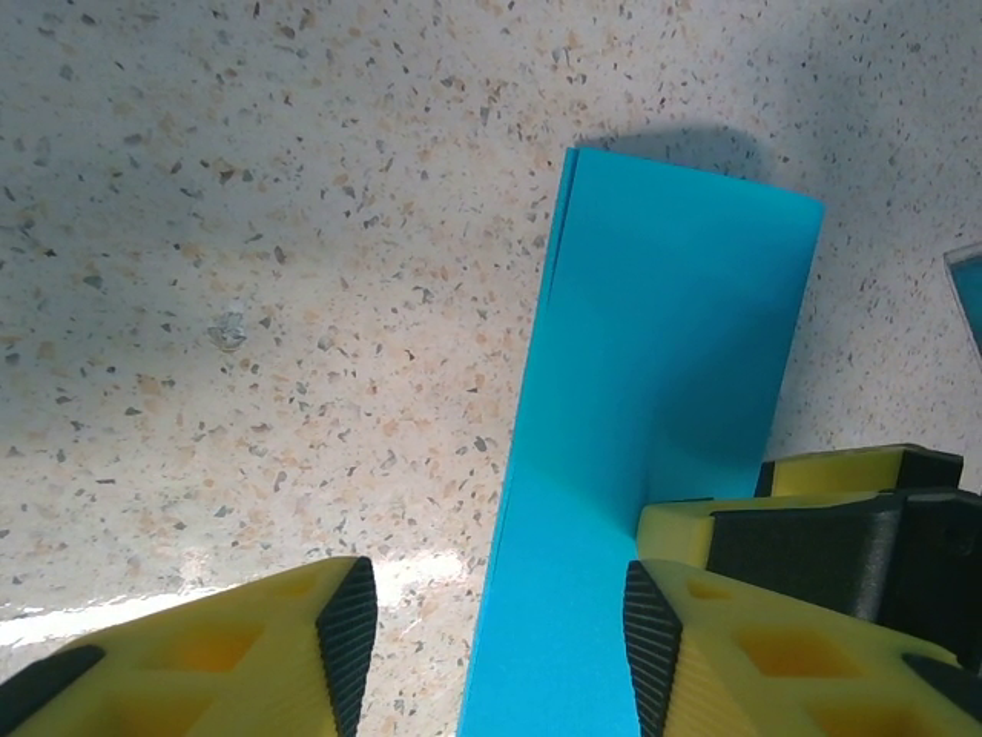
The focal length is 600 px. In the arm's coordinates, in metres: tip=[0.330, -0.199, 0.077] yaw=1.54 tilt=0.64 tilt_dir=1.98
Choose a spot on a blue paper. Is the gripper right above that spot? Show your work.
Blue paper: at (677, 269)
Where the gripper would land: (350, 458)
Offset right in the picture ≈ 0.095 m
Offset up in the picture ≈ 0.045 m
Picture right, in the arm's axes = (cos(yaw), sin(yaw)) = (cos(1.54), sin(1.54)) = (0.031, 1.000)
Picture up, in the arm's axes = (-sin(yaw), cos(yaw)) = (-1.000, 0.031)
Move = offset right × picture right + offset up × picture up = 0.095 × (0.031, 1.000) + 0.045 × (-1.000, 0.031) = (-0.042, 0.096) m
New position = tip + move = (0.330, -0.199) + (-0.042, 0.096) = (0.288, -0.103) m
Length of the move = √((-0.042)² + 0.096²) = 0.105 m
Lined up (within 0.02 m)? 0.105 ≥ 0.02, so no
